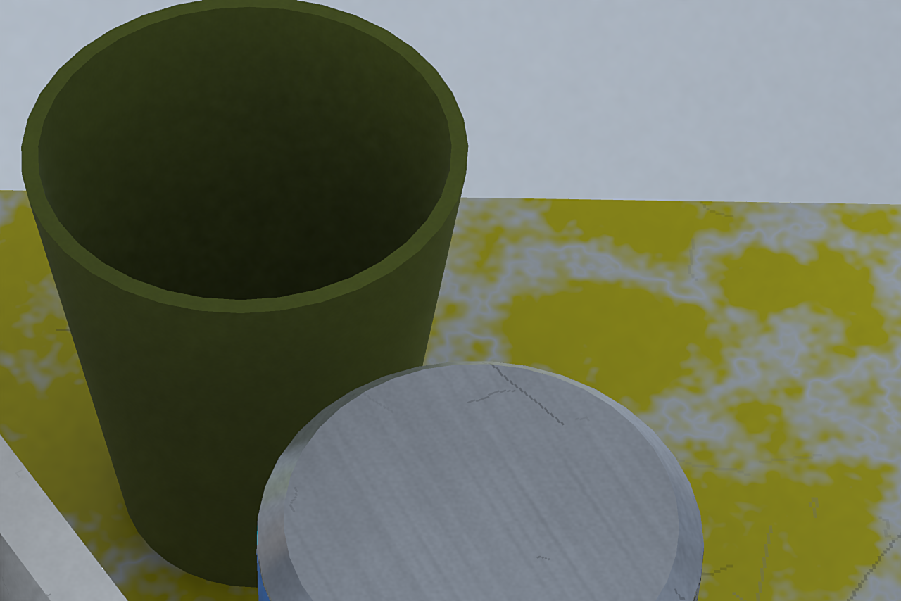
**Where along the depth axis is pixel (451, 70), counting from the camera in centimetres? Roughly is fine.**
I'd estimate 152 cm.

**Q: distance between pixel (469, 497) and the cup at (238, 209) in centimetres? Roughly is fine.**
Around 15 cm, point to point.

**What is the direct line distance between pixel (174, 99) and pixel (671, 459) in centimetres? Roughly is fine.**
approx 15 cm

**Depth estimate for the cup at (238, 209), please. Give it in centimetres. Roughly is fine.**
That's 54 cm.

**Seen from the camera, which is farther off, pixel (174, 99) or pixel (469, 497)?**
pixel (174, 99)

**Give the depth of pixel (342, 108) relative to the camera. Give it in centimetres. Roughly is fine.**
It's about 52 cm away.

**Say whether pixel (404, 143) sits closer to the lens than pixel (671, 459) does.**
no

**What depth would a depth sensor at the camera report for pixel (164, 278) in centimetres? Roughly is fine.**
Close to 54 cm.

